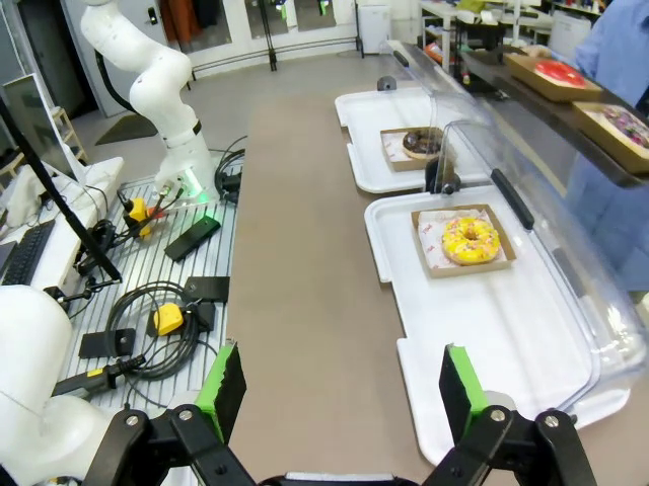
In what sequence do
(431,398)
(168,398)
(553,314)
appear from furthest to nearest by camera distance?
(168,398) > (553,314) > (431,398)

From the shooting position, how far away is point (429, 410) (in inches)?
15.56

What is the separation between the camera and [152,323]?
71.2 cm

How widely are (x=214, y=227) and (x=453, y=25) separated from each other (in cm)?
297.3

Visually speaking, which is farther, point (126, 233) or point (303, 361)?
point (126, 233)

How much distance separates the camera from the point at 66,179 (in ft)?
3.34

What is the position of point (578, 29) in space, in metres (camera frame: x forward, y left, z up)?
(2.158, -2.151, 1.885)

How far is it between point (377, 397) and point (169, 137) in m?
0.81

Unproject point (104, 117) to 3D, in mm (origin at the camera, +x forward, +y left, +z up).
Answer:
(3864, 2795, 1695)

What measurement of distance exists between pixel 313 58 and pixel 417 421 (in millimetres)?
4518

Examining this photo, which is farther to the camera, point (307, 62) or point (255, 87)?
point (307, 62)

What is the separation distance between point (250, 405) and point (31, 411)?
27.6 centimetres

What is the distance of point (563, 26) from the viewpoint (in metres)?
2.23

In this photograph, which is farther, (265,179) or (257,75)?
(257,75)

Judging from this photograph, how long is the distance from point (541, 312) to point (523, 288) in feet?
0.16

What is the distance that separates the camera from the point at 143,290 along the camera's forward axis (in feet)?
2.45

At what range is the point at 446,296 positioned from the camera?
0.51m

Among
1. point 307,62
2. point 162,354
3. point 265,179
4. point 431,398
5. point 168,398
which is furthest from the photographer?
point 307,62

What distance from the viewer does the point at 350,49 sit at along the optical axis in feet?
13.67

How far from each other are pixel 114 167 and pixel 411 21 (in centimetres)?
412.5

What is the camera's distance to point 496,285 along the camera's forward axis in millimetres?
513

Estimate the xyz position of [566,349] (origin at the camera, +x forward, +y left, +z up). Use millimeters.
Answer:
(422, -335, -137)

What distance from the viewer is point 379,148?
0.80m
